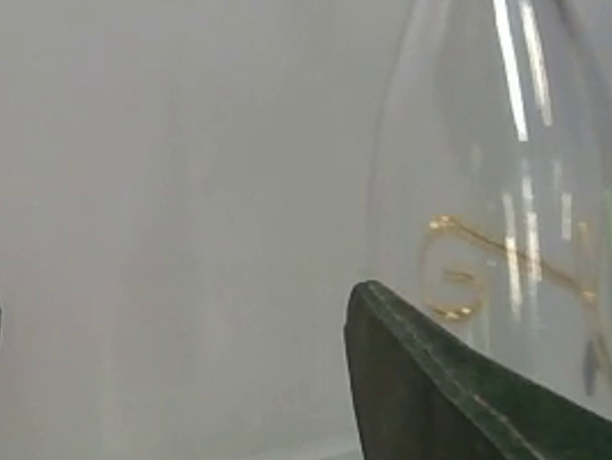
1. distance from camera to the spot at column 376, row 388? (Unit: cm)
Around 13.4 centimeters.
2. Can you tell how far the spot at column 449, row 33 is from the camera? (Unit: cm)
It's roughly 18.8 centimeters from the lens.
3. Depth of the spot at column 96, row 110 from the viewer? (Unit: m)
That's 0.557 meters.
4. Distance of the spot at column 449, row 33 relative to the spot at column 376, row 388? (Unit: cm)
The distance is about 8.6 centimeters.
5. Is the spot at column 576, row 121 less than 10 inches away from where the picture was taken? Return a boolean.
true
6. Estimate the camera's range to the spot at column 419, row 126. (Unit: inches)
Approximately 7.6 inches.
